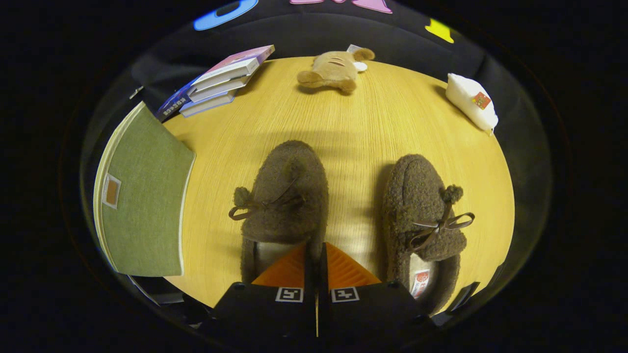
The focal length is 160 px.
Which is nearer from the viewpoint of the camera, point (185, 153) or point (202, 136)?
point (185, 153)

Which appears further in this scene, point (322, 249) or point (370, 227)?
point (370, 227)

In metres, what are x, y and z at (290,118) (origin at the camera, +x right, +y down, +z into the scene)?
(-0.049, -0.130, 0.263)

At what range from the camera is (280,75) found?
342 millimetres

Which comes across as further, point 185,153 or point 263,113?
point 263,113

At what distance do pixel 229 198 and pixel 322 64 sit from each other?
34.0 cm

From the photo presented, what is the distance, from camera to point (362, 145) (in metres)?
0.23

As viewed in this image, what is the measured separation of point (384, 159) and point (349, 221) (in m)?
0.11

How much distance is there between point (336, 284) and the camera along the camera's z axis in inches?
3.05

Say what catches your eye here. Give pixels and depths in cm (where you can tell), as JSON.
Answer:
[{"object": "green storage box", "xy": [144, 196]}, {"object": "wooden table", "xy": [353, 127], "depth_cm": 24.5}]

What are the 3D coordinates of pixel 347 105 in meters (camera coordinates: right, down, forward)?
(0.054, -0.168, 0.268)

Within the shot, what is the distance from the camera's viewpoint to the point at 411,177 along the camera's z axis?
15.1 centimetres

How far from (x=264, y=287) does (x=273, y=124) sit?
0.27 m

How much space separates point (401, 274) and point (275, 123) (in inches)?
12.10

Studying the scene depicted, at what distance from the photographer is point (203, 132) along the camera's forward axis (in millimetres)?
269

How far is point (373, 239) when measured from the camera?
0.582ft

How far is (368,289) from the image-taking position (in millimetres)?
64

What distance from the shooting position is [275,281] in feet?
0.26
